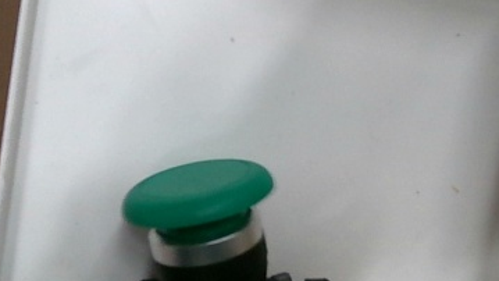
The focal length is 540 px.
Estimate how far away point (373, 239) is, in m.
0.167
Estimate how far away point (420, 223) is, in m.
0.169
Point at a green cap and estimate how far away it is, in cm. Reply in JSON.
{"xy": [200, 201], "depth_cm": 12.0}
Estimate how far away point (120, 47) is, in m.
0.142
